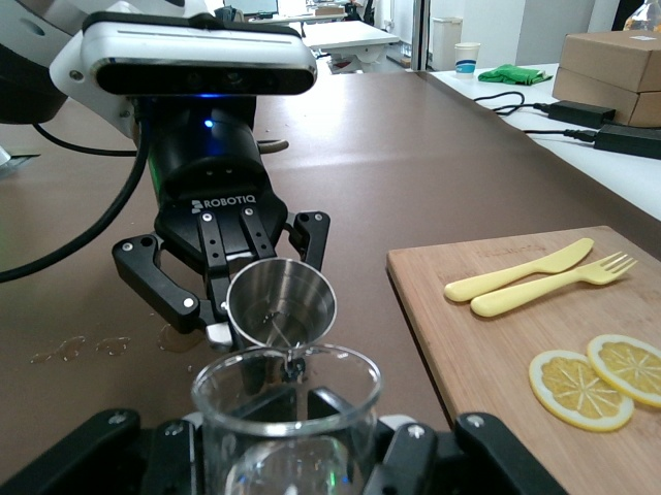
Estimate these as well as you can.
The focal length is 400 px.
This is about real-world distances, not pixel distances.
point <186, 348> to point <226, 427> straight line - 236 mm.
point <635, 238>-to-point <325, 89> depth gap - 725 mm.
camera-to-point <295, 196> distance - 557 mm.
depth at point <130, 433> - 101 mm.
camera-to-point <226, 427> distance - 111 mm.
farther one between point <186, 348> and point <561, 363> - Point <186, 348>.
